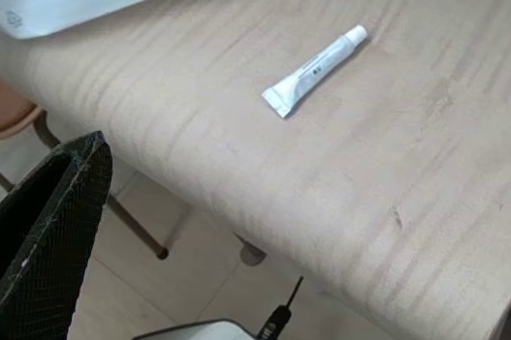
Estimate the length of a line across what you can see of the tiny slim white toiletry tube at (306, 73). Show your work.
Actual size ≈ 7.3 cm
Endpoints: (272, 106), (358, 25)
Size in the image = √((358 − 272)² + (106 − 25)²) = 118 px
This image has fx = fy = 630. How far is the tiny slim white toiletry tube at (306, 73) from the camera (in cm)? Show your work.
Depth = focal length × actual size ÷ size in the image = 630 × 7.3 ÷ 118 = 39.0 cm
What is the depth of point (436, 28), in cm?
38.2
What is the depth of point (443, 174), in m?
0.341
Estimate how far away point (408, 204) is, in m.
0.338
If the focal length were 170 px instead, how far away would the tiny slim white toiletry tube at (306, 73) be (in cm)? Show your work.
Depth = focal length × actual size ÷ size in the image = 170 × 7.3 ÷ 118 = 10.5 cm
